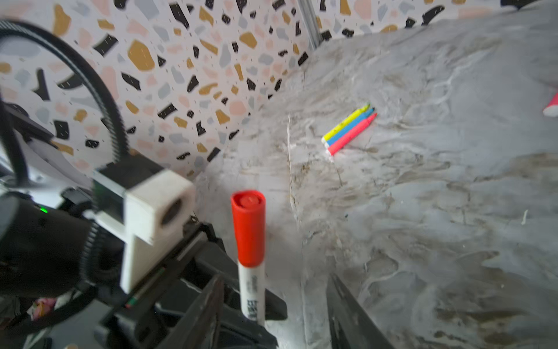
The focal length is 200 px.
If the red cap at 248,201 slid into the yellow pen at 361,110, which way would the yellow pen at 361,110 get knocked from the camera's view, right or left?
right
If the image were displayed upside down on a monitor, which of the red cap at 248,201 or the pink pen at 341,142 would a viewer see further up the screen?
the red cap
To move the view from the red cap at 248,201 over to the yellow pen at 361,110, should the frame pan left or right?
right
